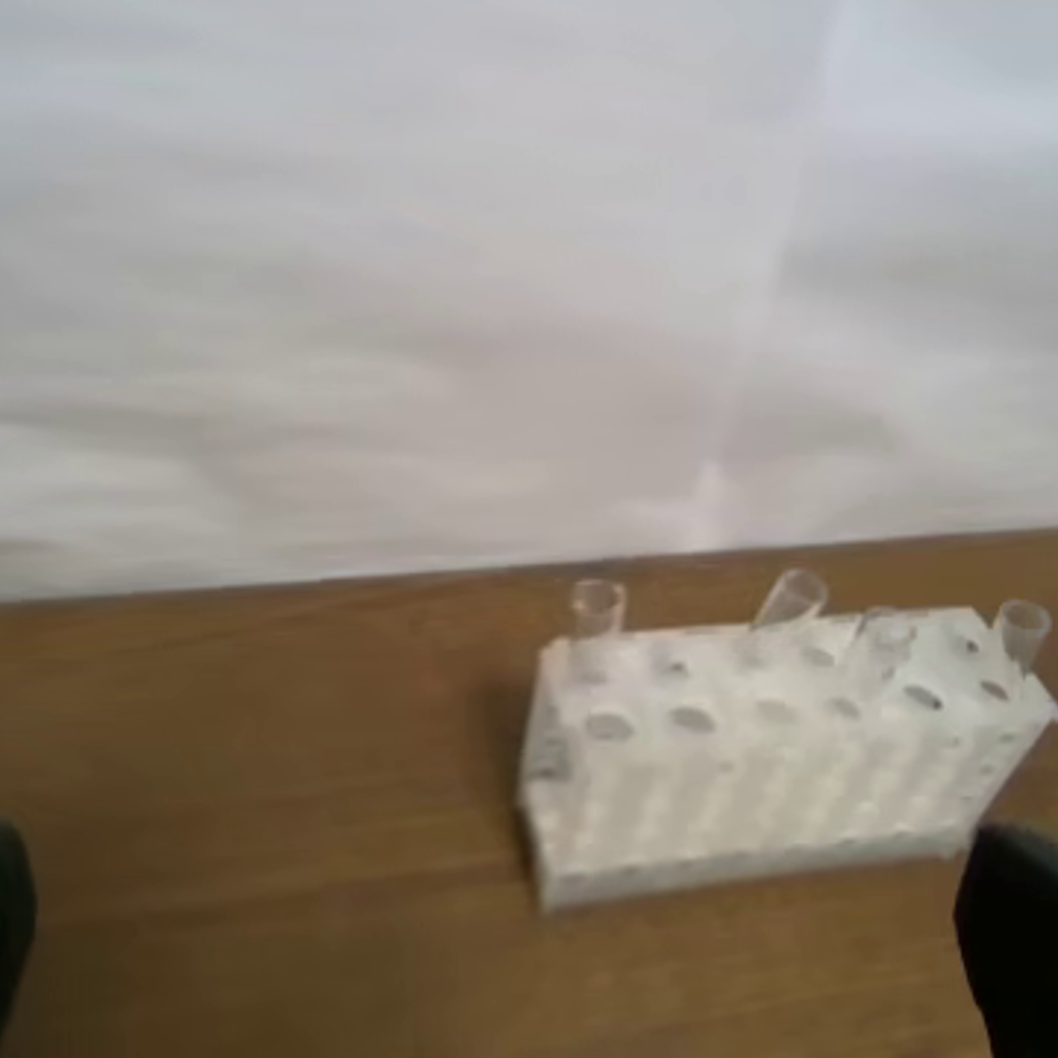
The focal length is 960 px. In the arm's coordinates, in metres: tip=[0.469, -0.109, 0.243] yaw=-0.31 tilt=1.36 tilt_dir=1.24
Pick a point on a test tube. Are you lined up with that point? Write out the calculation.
Test tube: pixel (589, 645)
Going straight down, the gripper lands: below the picture
Gap right in the picture: about 0.041 m
Gap up in the picture: about 0.190 m
Picture right, in the arm's axes = (cos(yaw), sin(yaw)) = (cos(-0.31), sin(-0.31)) = (0.952, -0.305)
Picture up, in the arm's axes = (-sin(yaw), cos(yaw)) = (0.305, 0.952)
Move = gap right * picture right + gap up * picture up = 0.041 * (0.952, -0.305) + 0.190 * (0.305, 0.952) = (0.097, 0.168) m
Target = tip + move = (0.469, -0.109) + (0.097, 0.168) = (0.566, 0.059) m
Distance to move = sqrt(0.097^2 + 0.168^2) = 0.194 m
Lined up (within 0.02 m)? 0.194 >= 0.02, so no
